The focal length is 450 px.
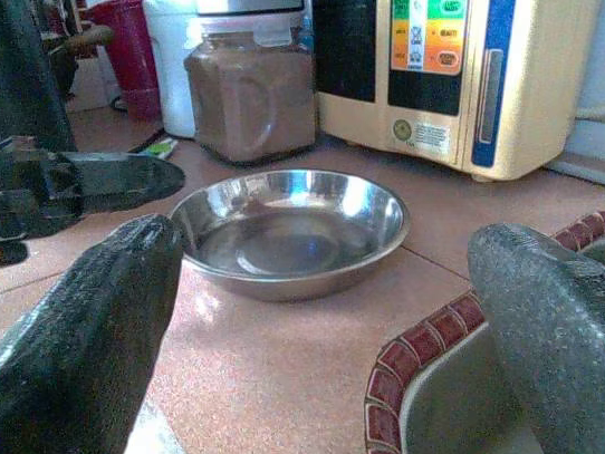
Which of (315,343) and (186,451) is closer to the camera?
(186,451)

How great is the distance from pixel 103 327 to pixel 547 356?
7.1cm

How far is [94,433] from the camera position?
0.06 m

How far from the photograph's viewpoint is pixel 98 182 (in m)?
0.21

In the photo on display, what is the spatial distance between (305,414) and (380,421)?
0.104 feet

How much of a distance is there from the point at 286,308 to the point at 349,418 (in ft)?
0.26

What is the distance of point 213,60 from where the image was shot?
0.41m

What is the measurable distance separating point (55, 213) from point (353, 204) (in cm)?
20.2

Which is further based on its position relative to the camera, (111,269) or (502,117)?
(502,117)

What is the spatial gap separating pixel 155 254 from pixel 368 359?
0.16m

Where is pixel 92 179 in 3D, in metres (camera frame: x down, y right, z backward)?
(-0.023, -0.102, -0.211)

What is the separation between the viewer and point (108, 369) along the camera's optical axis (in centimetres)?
6.5

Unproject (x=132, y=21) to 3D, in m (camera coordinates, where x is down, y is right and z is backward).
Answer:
(-0.274, -0.228, -0.573)

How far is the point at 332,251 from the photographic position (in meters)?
0.31

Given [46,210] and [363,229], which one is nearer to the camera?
[46,210]

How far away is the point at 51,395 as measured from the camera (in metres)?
0.06

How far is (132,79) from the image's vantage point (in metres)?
0.60

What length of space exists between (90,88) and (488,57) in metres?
0.62

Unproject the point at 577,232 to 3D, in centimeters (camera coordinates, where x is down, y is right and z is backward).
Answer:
(0.4, 19.4, -32.0)

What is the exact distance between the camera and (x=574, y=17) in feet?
1.05

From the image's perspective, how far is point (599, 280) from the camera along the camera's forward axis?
0.07 meters

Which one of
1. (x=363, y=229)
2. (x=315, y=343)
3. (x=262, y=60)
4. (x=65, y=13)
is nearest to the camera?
(x=315, y=343)

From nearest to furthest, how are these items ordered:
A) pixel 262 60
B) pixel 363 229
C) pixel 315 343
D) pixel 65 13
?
pixel 315 343 → pixel 363 229 → pixel 262 60 → pixel 65 13
